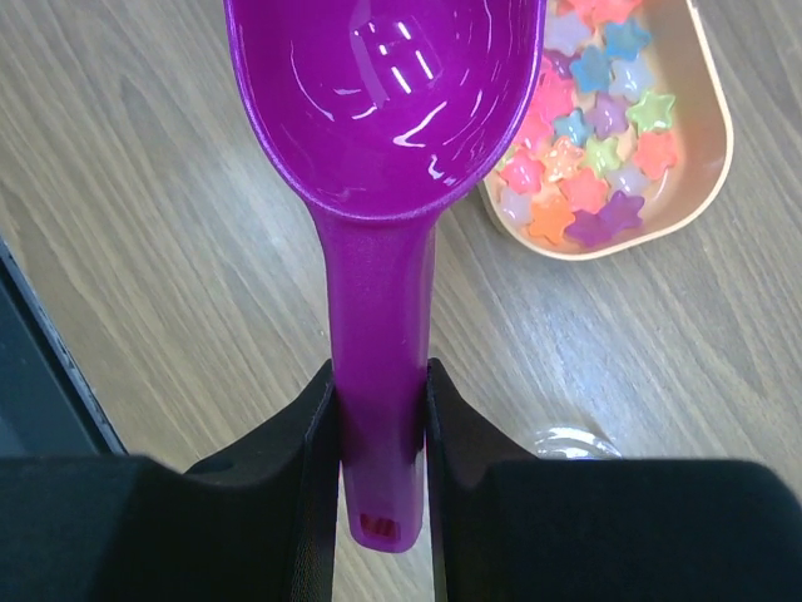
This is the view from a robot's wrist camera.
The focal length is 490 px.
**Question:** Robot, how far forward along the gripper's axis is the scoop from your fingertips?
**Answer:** about 2 cm

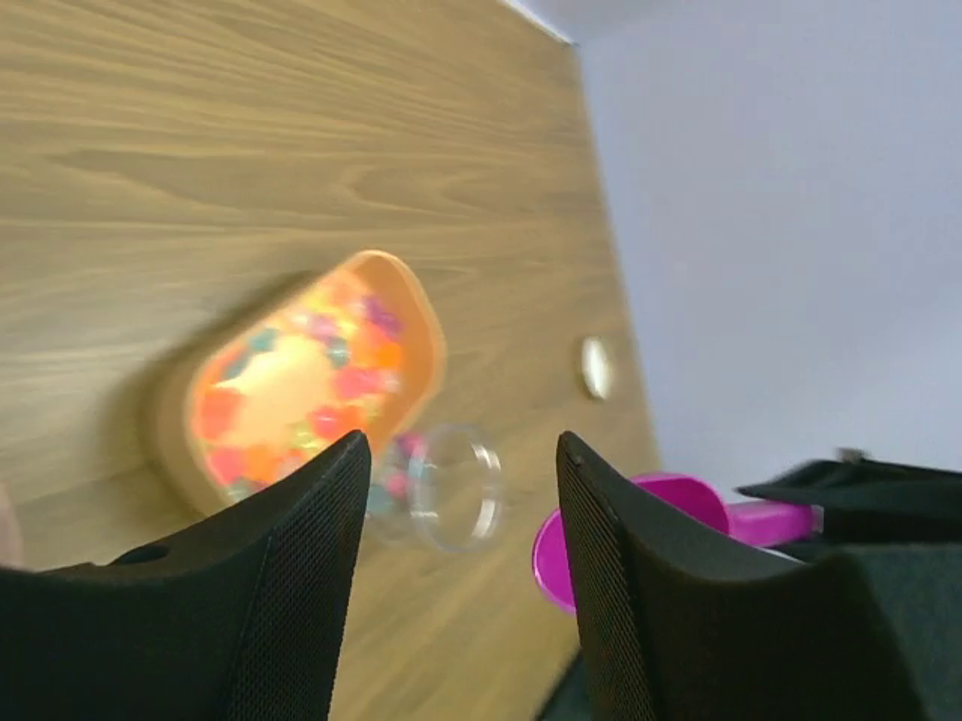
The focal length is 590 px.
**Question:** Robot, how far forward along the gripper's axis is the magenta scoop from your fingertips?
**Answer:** about 5 cm

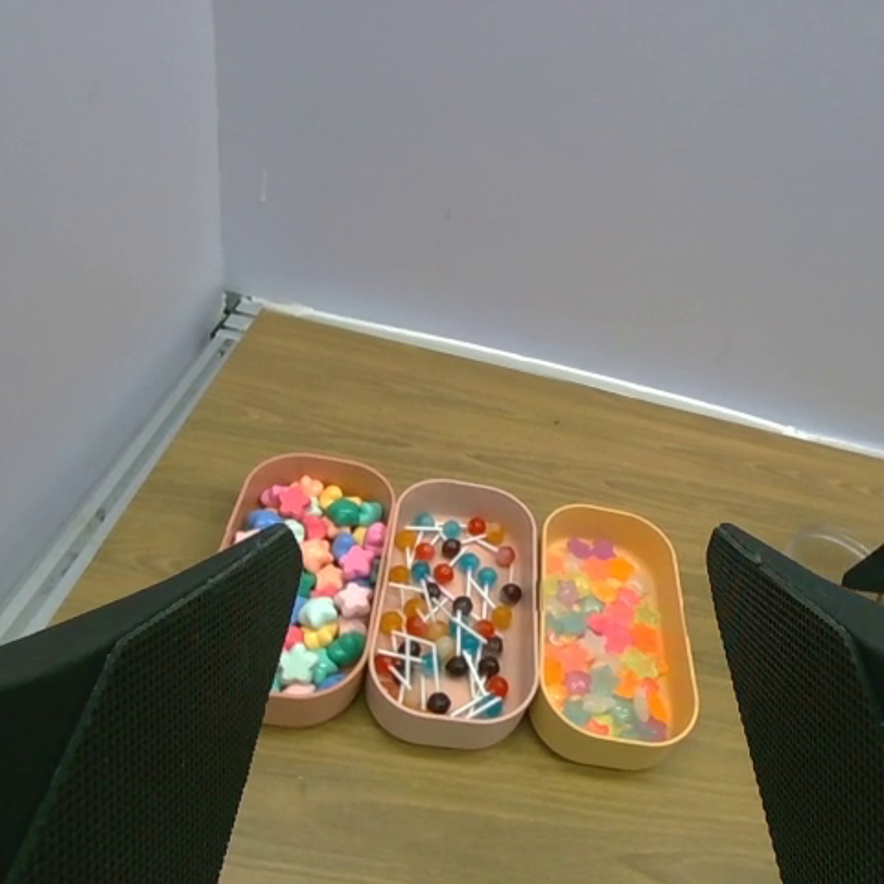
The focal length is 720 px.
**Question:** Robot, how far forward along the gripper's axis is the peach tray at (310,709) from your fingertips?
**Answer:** about 6 cm

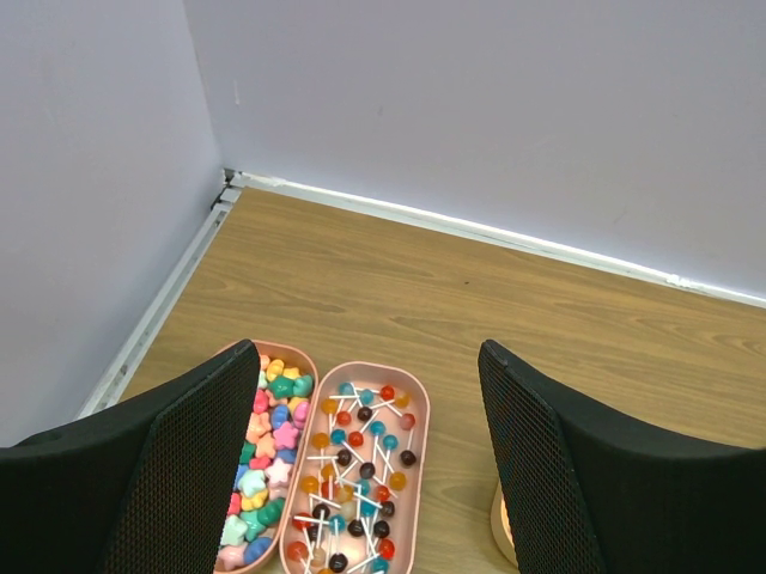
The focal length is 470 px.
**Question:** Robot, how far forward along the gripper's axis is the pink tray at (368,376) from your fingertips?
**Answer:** about 15 cm

